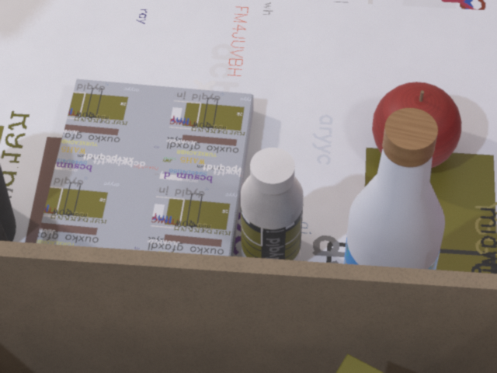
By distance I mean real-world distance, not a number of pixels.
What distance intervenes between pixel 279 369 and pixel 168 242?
0.145 metres

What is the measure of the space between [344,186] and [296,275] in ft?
0.830

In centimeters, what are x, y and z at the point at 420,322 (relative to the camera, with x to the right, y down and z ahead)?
(10.4, 8.2, 79.1)

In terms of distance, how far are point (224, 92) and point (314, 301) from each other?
292 millimetres

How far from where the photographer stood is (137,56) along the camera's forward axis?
1.079m

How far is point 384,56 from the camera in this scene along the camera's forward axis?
107.7 centimetres

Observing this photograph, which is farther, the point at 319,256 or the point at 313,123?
the point at 313,123

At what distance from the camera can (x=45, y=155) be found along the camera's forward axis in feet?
3.348

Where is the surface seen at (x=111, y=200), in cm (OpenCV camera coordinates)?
(-10.2, 1.0, 97.0)

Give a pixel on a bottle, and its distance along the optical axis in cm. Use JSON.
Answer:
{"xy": [272, 207], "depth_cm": 88.7}

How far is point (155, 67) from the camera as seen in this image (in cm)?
107.2

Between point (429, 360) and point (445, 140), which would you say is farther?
point (445, 140)

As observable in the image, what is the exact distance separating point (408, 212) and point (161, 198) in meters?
0.248

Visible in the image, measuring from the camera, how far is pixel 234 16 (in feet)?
3.620

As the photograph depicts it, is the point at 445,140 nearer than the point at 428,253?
No

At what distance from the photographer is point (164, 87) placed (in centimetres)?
103.2

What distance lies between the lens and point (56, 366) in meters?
0.879

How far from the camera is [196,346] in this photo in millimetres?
840
